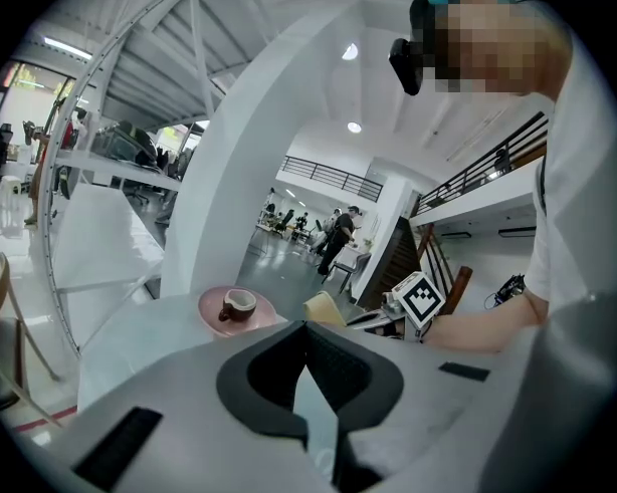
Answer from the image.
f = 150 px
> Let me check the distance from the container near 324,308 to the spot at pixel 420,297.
168 millimetres
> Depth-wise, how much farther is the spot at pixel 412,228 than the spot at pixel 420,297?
4420 millimetres
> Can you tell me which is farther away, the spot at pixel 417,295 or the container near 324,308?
the container near 324,308
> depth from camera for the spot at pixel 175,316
303 millimetres
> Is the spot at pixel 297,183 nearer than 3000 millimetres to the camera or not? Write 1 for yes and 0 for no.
0
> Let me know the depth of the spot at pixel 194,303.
388 millimetres
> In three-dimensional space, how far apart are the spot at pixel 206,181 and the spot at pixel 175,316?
401 millimetres
